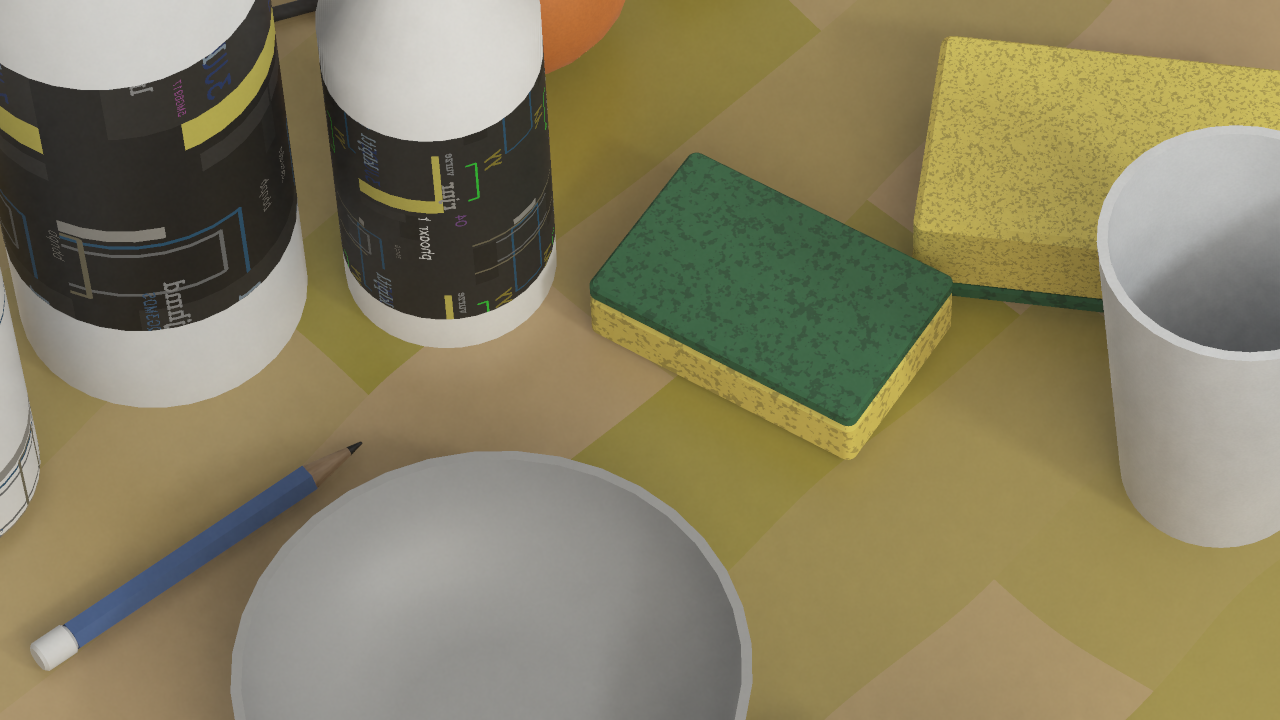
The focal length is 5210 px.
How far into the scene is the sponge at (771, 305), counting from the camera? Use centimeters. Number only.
154
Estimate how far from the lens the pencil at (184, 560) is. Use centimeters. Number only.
152
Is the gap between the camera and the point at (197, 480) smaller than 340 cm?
Yes.
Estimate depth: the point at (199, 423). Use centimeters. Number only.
155
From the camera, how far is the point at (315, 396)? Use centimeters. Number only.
156
